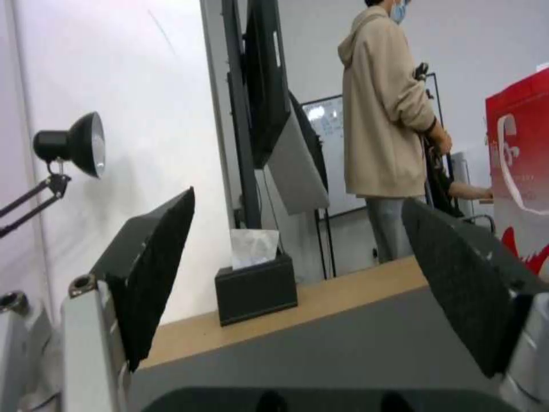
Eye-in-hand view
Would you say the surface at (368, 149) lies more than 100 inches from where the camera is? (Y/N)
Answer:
N
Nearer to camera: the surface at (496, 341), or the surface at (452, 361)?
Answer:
the surface at (496, 341)
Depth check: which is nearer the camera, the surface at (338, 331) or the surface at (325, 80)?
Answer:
the surface at (338, 331)
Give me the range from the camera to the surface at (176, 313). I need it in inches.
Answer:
32.4 inches
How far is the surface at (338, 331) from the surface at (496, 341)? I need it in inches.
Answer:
18.1 inches
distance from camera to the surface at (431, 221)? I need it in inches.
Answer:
4.3 inches
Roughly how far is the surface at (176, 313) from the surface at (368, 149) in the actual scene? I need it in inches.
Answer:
39.6 inches
